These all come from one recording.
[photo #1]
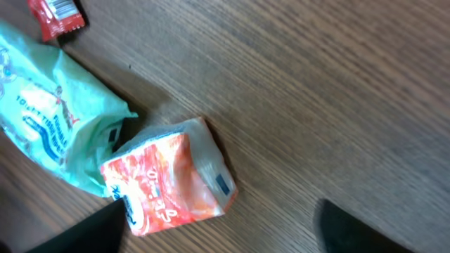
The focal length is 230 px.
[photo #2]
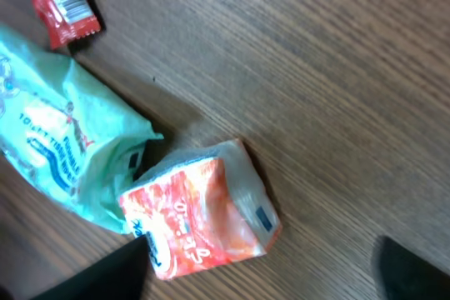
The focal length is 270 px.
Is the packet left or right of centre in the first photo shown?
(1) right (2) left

2

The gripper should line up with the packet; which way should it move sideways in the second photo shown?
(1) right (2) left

2

